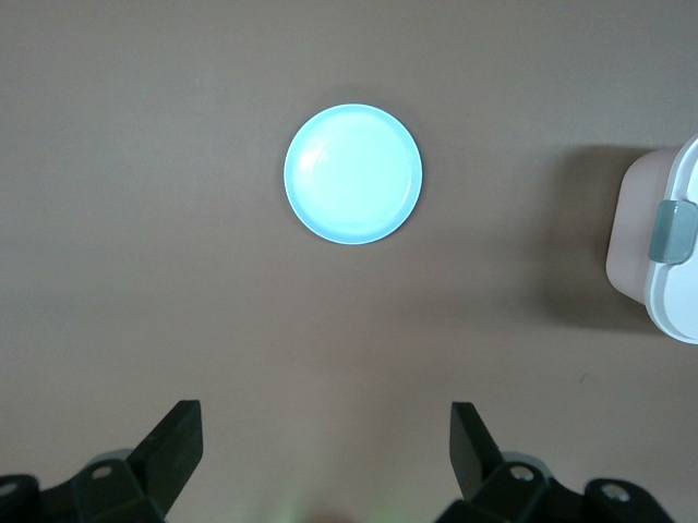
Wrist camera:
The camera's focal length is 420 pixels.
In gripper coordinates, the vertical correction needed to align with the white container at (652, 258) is 2 inches up.
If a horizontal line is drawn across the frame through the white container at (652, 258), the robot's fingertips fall below it.
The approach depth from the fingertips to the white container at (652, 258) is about 11 inches.
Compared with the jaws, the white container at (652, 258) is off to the right.
